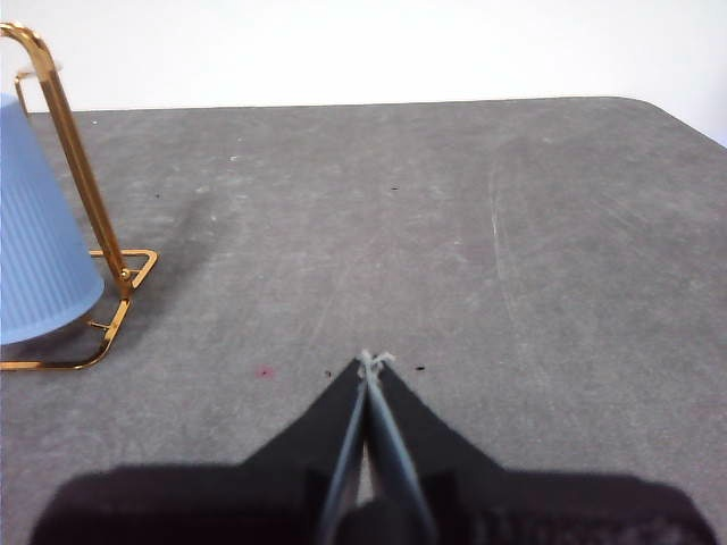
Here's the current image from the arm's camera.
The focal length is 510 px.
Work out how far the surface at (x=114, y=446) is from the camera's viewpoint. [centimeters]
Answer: 25.0 cm
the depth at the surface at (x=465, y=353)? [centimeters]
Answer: 30.2 cm
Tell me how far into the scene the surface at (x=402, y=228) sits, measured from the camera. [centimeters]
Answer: 42.4 cm
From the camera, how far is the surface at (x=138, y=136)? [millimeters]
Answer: 610 mm
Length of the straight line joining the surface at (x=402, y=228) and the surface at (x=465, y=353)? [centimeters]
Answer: 15.1 cm
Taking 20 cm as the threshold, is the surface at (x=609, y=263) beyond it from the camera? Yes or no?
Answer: Yes
